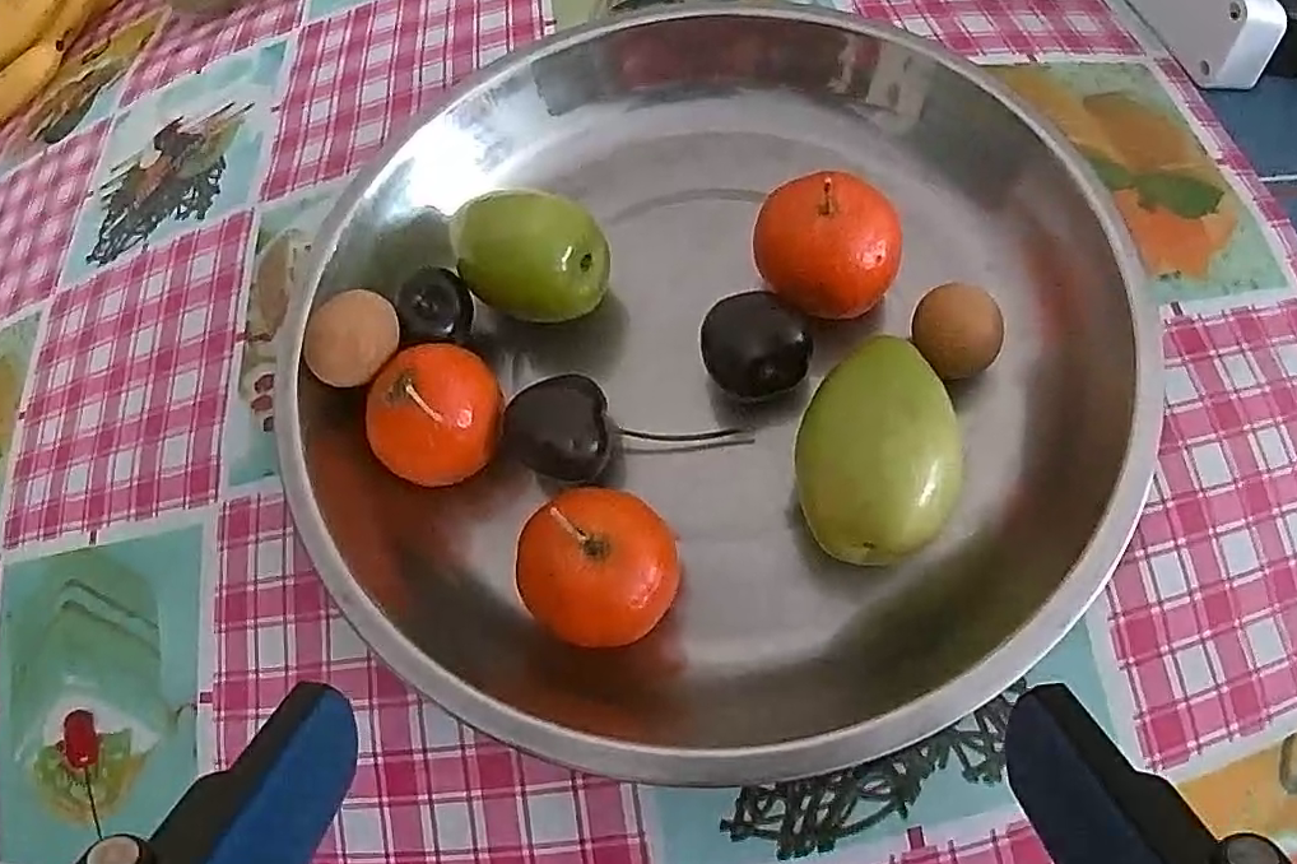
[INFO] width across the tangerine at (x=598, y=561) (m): 0.04
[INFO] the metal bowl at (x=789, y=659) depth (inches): 7
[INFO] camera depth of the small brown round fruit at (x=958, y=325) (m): 0.19
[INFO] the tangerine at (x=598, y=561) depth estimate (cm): 17
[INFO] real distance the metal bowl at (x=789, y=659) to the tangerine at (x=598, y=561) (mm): 51
